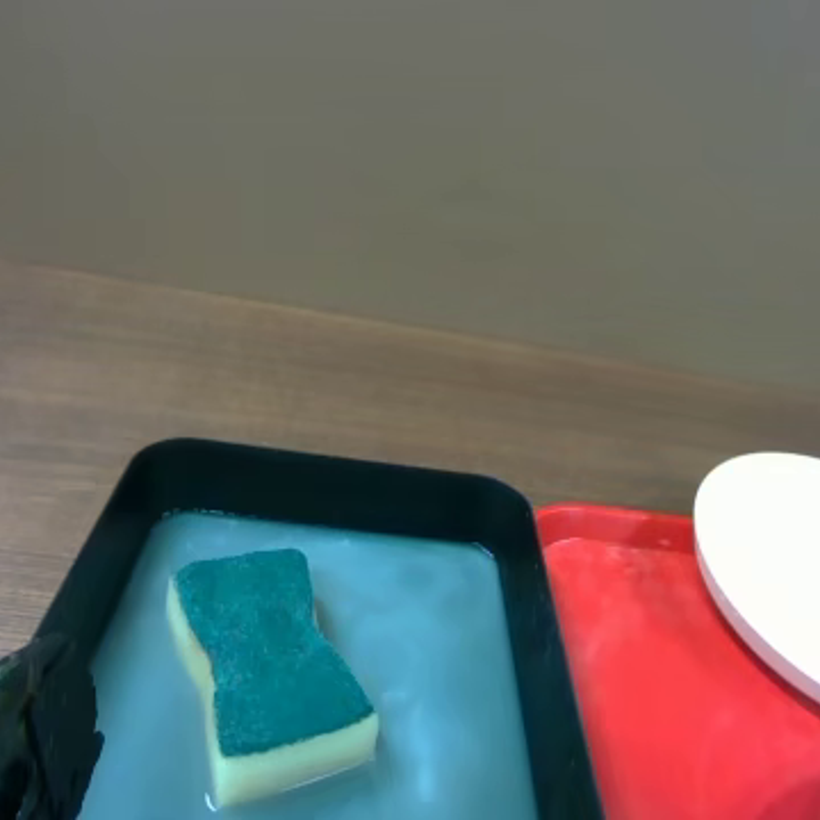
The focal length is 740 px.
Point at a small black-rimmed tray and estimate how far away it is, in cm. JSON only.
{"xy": [411, 536], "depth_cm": 38.0}
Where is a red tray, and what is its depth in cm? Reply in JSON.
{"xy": [711, 748], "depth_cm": 30.6}
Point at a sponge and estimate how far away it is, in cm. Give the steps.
Pixel: (290, 716)
Endpoints: (198, 687), (337, 652)
Apparent size = sqrt((337 - 198)^2 + (687 - 652)^2) = 143 px
Actual size ≈ 5.0 cm
Distance from the camera = focal length * actual size / apparent size = 740 * 5.0 / 143 = 25.9 cm
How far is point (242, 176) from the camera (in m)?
0.548
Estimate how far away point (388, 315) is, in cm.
61.1
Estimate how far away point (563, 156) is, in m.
0.549
